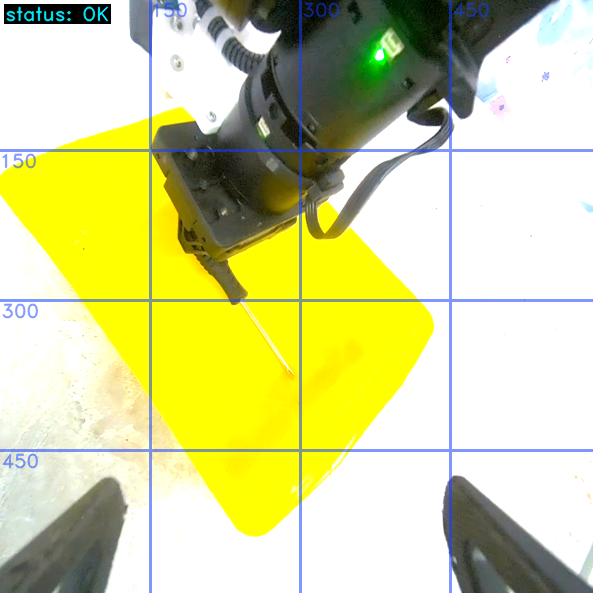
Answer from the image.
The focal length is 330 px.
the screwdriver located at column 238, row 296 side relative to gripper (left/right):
left
